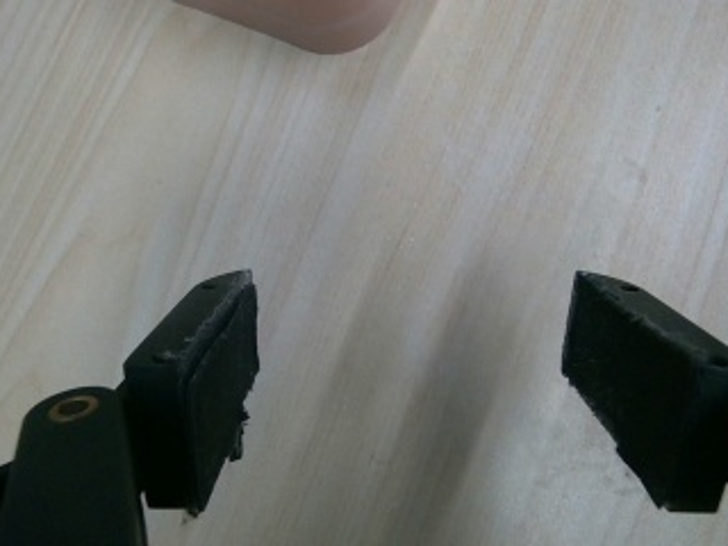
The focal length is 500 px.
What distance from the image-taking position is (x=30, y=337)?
0.15 metres

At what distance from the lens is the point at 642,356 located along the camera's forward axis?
7.8cm

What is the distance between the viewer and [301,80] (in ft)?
0.50

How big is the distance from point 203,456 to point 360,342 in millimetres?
72

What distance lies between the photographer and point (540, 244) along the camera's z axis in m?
0.14

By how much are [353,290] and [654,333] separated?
83mm

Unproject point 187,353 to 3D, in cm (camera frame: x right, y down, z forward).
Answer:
(-2.5, 1.1, 7.0)

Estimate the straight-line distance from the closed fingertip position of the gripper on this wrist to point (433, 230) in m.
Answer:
0.04

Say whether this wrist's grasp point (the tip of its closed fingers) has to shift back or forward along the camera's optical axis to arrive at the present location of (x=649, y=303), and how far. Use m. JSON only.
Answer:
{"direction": "back", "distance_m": 0.029}

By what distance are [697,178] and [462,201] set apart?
0.07 metres

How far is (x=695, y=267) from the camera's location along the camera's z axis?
5.29 inches

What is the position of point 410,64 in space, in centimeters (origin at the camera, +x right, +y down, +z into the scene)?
(1.4, -6.3, 14.9)

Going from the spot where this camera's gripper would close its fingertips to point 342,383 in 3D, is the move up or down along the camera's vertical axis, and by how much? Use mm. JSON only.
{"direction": "down", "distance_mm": 24}

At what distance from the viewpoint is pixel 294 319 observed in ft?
0.47

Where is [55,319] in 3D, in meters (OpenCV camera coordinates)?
(-0.094, 0.014, 0.150)

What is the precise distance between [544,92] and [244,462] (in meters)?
0.14

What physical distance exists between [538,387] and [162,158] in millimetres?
130

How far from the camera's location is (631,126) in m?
0.14

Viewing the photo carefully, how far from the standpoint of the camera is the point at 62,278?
0.497ft

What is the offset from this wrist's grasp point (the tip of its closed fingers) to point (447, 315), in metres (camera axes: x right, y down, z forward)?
(0.013, 0.004, 0.026)

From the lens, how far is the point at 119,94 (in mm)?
157

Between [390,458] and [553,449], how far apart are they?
0.04 metres
